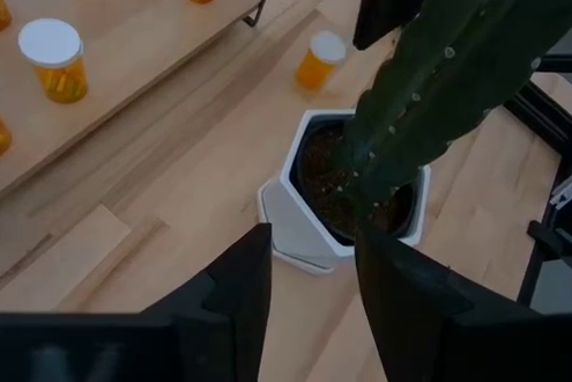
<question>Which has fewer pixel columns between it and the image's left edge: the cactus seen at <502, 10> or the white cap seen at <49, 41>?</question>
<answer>the white cap</answer>
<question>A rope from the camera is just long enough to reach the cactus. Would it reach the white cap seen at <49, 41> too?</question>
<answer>no</answer>
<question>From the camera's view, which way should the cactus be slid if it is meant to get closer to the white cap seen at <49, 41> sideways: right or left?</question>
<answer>left</answer>
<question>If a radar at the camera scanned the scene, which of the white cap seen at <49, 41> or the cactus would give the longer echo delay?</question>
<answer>the white cap</answer>
